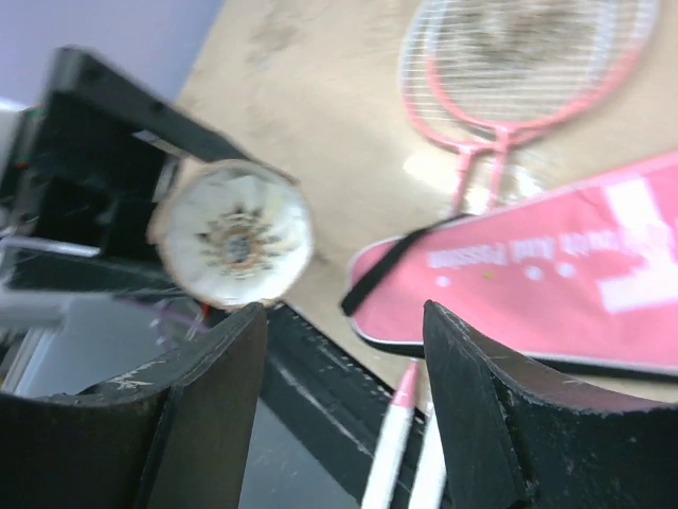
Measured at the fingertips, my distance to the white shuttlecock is 0.083 m.
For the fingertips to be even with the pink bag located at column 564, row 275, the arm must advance 0.126 m.
